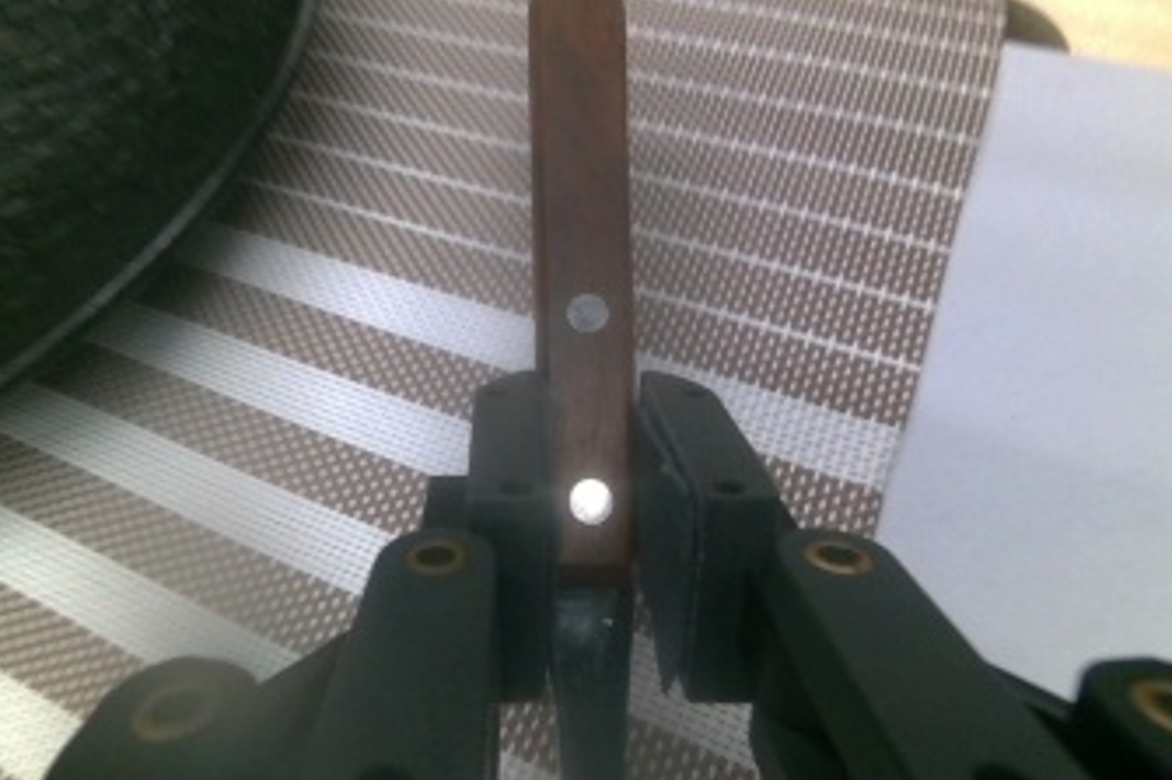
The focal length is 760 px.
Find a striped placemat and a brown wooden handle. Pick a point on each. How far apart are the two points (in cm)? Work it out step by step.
Striped placemat: at (152, 515), depth ~ 13.0 cm
Brown wooden handle: at (579, 99), depth ~ 9.5 cm
Gap across the image ~ 9.1 cm
Depth gap = 13.0 - 9.5 = 3.5 cm
Distance = sqrt(gap across the image**2 + depth gap**2) = sqrt(9.1**2 + 3.5**2) = 9.7 cm
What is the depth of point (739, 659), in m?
0.07
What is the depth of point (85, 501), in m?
0.13
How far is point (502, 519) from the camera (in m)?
0.07
